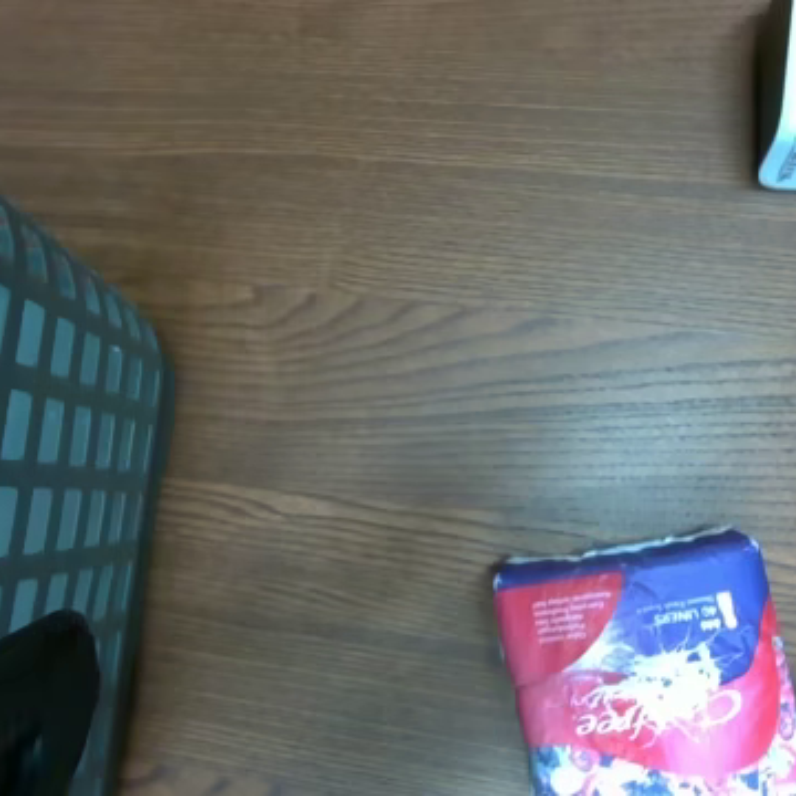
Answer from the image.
sideways offset of the snack bag @ [642, 644] from fingertips (inches; use signs: + is right) ... 3.4
lens-to-snack bag @ [642, 644] distance (inches) ... 13.5
